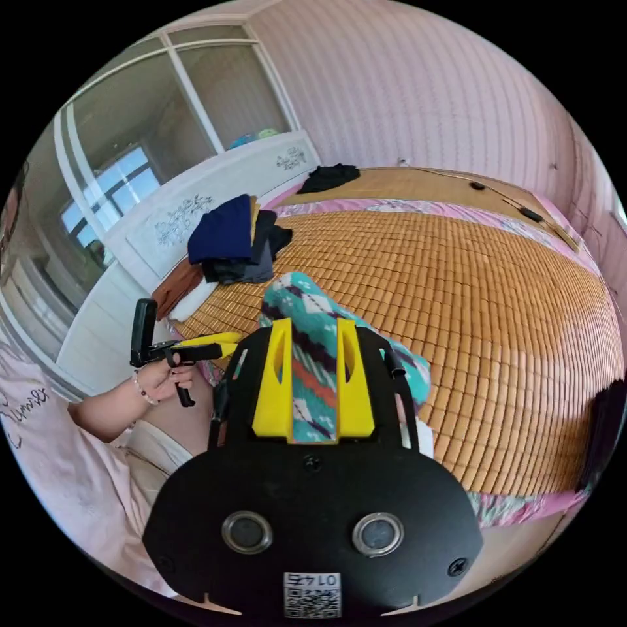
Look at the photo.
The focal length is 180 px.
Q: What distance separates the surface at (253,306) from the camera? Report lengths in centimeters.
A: 53.4
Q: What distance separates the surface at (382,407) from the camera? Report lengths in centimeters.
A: 6.5
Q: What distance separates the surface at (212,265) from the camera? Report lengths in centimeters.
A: 57.5
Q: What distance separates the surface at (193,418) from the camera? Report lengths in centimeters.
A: 36.1
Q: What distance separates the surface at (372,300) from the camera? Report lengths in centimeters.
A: 42.0
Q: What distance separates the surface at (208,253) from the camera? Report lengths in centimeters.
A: 50.4
